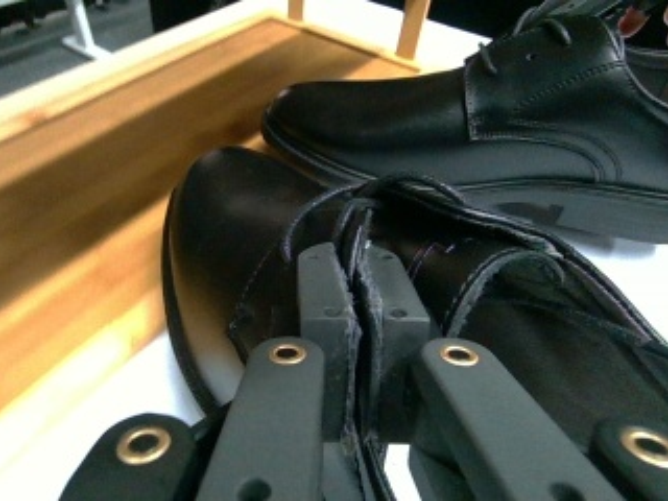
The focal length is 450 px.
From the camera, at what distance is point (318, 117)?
0.271m

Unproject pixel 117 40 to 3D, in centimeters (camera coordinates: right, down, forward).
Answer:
(-95.7, -92.9, 193.6)

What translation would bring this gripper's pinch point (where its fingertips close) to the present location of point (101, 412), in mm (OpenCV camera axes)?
(-112, 69, 91)

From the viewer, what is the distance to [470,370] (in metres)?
0.069

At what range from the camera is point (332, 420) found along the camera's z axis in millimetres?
80

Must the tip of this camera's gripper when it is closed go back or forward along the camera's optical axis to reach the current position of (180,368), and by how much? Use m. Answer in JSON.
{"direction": "forward", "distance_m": 0.092}

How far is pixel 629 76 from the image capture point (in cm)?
21.8

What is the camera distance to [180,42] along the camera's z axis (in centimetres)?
44.8

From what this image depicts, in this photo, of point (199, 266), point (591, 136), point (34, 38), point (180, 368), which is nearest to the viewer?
point (199, 266)

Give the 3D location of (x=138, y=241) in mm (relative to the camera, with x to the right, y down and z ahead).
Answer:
(-120, -6, 270)

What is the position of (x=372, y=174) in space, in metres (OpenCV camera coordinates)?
(0.022, -0.044, 0.264)

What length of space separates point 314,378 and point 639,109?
0.757ft

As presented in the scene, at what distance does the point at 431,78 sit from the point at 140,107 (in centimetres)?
23.9

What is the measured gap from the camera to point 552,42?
231 millimetres

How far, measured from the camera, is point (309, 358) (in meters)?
0.070

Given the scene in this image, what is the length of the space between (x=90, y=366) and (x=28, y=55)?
2.184m

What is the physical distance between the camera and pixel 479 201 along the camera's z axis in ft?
0.863

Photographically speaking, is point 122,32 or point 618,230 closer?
point 618,230

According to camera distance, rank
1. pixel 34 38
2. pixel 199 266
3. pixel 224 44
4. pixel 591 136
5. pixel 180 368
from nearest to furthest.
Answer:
pixel 199 266
pixel 180 368
pixel 591 136
pixel 224 44
pixel 34 38

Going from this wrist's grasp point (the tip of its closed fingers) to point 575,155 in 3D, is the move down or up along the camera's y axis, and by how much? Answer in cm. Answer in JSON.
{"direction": "up", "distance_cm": 5.6}

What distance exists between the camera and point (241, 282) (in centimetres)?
16.1

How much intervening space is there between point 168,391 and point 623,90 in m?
0.259

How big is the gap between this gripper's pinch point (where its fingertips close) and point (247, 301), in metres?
0.049

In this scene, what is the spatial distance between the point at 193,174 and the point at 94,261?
8.5cm

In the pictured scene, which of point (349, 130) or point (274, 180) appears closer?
point (274, 180)

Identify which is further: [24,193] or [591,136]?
[24,193]

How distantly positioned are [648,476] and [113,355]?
0.222m
